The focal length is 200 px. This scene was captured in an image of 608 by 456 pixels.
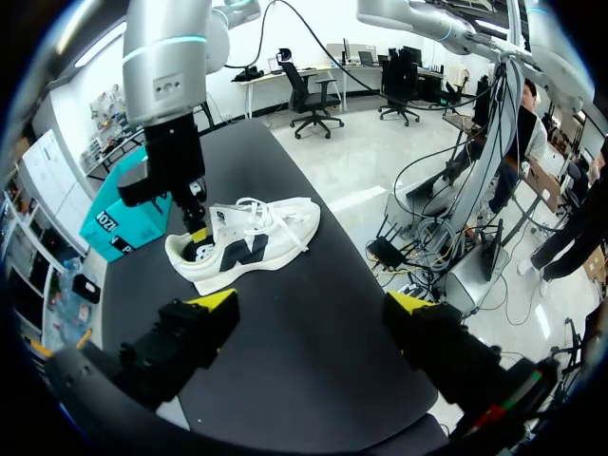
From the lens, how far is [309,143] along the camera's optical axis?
2.10 m

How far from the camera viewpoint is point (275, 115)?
9.490 feet

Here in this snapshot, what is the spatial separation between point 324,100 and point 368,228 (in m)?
1.52

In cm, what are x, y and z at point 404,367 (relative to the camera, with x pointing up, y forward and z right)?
(-21.5, 21.7, 14.5)

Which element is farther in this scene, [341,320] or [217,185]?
[217,185]

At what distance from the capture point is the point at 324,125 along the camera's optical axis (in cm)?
211.1

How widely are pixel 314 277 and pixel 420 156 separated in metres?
2.09

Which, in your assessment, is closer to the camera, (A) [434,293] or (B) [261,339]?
(B) [261,339]

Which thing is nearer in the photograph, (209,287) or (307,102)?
(209,287)

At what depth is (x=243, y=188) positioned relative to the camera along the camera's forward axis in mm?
510

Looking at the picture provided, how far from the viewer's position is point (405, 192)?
1001 mm

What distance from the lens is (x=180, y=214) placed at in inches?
18.92

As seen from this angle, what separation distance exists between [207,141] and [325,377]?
3.125 ft

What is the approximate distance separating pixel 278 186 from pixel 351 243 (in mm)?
239

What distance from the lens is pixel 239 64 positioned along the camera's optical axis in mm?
2072

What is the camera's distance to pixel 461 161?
930mm

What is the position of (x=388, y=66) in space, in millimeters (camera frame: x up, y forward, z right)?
(1877, 1684, 957)

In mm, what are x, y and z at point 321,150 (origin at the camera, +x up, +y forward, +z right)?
(765, 1997, 146)

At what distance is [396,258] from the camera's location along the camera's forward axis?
99.4 centimetres

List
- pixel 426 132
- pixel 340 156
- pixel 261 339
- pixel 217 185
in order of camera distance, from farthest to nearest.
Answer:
1. pixel 426 132
2. pixel 340 156
3. pixel 217 185
4. pixel 261 339

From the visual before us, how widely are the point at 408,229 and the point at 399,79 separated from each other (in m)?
1.99

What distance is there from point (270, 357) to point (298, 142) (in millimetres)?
2225

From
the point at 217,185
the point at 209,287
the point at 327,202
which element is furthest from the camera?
the point at 327,202
